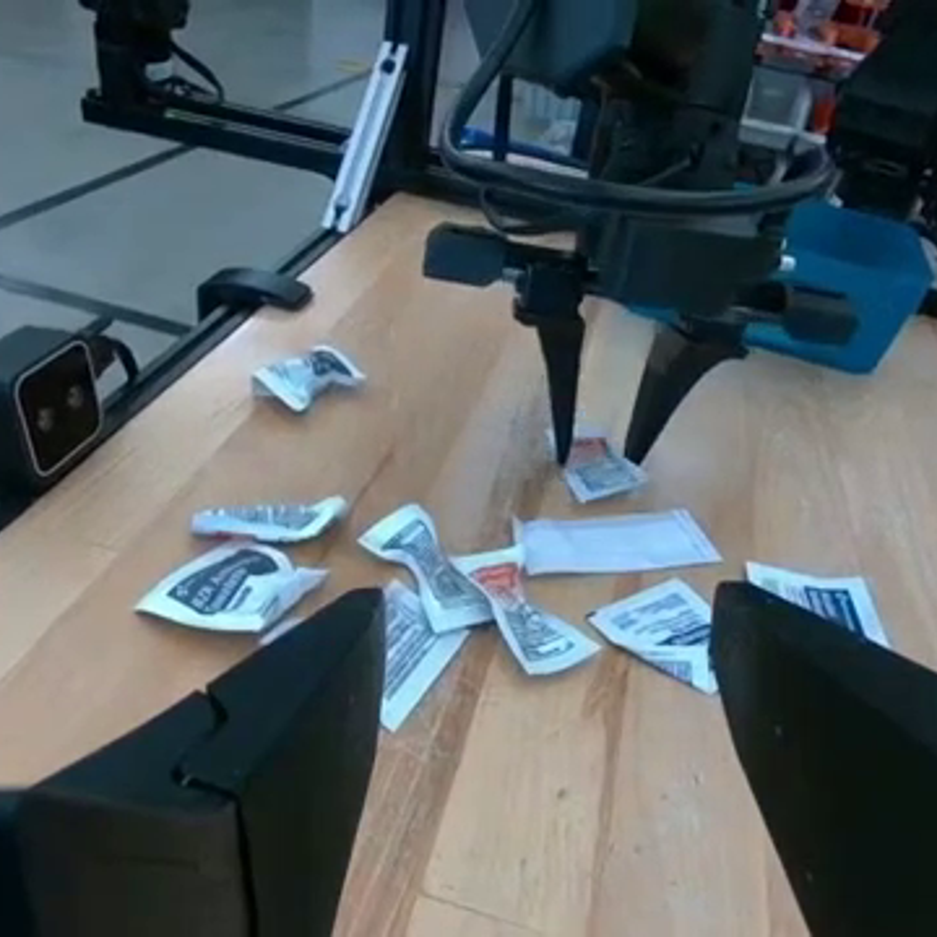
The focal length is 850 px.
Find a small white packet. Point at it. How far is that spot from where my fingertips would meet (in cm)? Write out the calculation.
Where the fingertips would meet: pixel (551, 612), depth ≈ 10.9 cm
Small white packet: pixel (238, 586), depth ≈ 29.2 cm
Forward = object depth - fingertip depth = 29.2 - 10.9 = 18.3 cm
Right of the fingertips ≈ -9.0 cm
Down from the fingertips ≈ 2.3 cm
Total distance = sqrt(forward^2 + right^2 + down^2) = sqrt(18.3^2 + (-9.0)^2 + 2.3^2) = 20.5 cm
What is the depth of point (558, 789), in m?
0.253
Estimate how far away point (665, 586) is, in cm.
33.5
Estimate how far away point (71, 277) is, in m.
2.097
